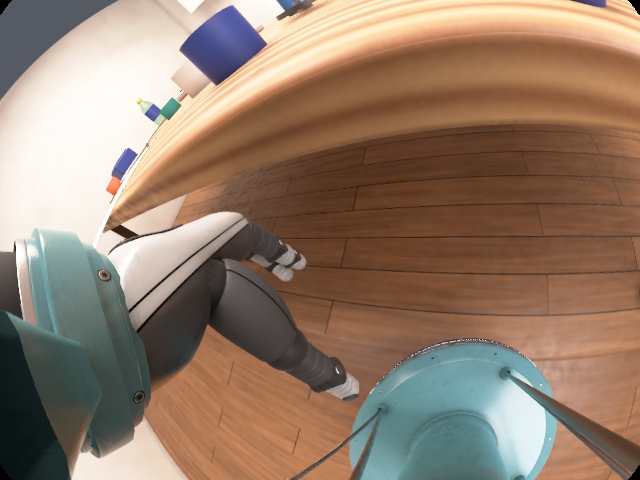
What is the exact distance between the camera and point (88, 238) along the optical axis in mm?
1410

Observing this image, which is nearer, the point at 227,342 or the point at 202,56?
the point at 202,56

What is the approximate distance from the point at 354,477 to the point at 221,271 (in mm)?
123

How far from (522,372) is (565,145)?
970mm

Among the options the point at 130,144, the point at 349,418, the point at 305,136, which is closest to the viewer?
the point at 305,136

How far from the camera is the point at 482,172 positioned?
2.439ft

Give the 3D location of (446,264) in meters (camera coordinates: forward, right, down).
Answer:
(0.696, 0.416, 0.081)

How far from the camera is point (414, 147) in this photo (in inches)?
38.26

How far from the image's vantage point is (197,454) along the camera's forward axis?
0.800 meters

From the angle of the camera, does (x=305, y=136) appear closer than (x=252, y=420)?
Yes

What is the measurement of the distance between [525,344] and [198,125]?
84.2 centimetres

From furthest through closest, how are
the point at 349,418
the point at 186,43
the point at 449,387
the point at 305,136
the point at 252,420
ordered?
the point at 252,420 → the point at 349,418 → the point at 449,387 → the point at 186,43 → the point at 305,136

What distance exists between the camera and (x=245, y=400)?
2.757 feet

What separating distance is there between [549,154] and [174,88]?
3340 millimetres

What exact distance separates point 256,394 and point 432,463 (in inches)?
34.83

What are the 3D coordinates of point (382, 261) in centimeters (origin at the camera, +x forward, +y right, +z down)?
(82.6, 22.5, 7.7)

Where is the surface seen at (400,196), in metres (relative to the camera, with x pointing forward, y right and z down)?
(0.903, 0.325, -0.176)

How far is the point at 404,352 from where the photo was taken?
0.645 m

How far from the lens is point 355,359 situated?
0.714 meters

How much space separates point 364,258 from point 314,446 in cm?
74.0

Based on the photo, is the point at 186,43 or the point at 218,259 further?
the point at 186,43

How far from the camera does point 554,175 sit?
1.824 ft

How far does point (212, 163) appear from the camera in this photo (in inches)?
6.17
